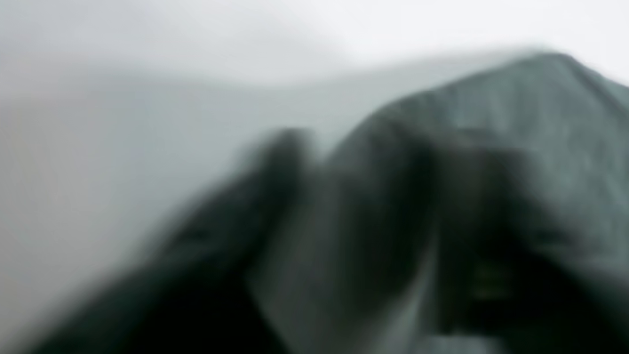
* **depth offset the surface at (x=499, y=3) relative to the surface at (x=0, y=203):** 4.4 centimeters
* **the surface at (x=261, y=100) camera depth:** 12.0 centimeters
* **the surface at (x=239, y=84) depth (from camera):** 11.9 centimeters
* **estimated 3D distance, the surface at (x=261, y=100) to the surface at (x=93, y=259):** 5.0 centimeters
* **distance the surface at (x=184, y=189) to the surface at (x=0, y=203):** 3.4 centimeters
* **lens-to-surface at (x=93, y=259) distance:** 10.6 centimeters
